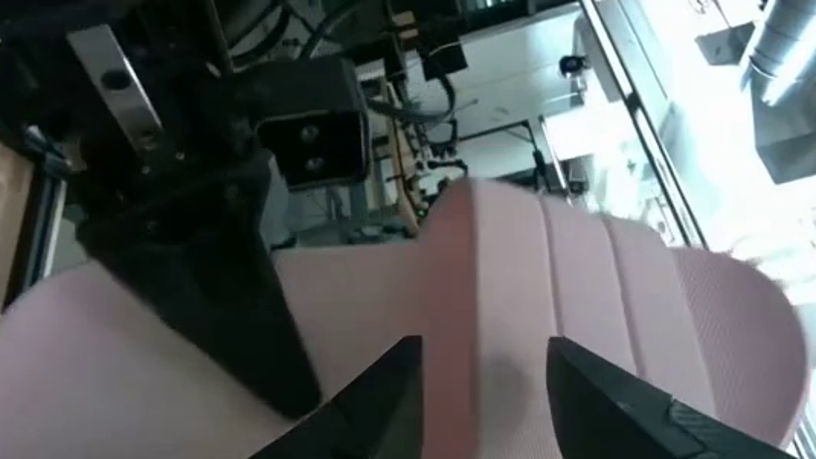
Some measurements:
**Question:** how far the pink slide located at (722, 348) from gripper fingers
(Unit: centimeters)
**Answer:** 7.1cm

